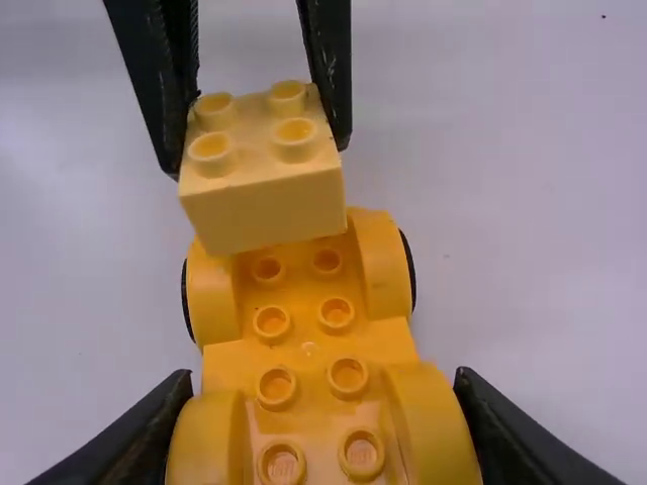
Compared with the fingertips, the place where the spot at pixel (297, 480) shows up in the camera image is lower.
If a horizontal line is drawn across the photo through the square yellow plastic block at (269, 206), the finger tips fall below it.
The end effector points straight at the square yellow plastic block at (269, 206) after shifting 0.01 meters left and 0.04 meters up.
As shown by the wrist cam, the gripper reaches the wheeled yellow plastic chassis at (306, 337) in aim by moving up.
